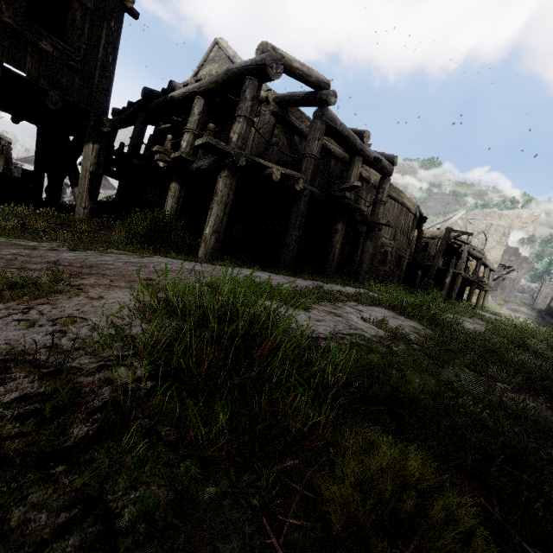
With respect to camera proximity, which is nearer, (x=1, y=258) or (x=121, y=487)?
(x=121, y=487)

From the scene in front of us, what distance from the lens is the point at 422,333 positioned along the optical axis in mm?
4645

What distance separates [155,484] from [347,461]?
41.0 inches

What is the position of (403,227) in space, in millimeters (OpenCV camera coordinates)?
(8291, -3197, 18109)

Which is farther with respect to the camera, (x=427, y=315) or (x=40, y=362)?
(x=427, y=315)

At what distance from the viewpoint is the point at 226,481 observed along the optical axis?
129 centimetres

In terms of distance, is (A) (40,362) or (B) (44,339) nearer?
(A) (40,362)

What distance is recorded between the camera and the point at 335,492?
128 centimetres

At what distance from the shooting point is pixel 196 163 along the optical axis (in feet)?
22.6

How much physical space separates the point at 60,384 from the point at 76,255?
2764mm

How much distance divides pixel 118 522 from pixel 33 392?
730 millimetres

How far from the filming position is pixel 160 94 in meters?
10.4

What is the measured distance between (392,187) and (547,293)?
188 feet

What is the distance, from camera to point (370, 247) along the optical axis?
36.4ft

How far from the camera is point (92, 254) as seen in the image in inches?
148

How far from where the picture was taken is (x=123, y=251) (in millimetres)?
4566

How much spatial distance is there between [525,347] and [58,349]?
962 cm

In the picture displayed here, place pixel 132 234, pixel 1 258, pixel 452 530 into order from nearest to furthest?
pixel 452 530, pixel 1 258, pixel 132 234

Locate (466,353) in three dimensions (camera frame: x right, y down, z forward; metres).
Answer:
(2.94, 1.20, 4.29)

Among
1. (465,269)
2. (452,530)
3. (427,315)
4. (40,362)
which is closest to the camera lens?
(452,530)

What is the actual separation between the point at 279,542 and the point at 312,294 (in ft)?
13.7

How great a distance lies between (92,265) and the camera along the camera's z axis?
3.38 m

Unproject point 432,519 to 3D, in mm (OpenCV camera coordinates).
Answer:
(708, 1105, 1256)
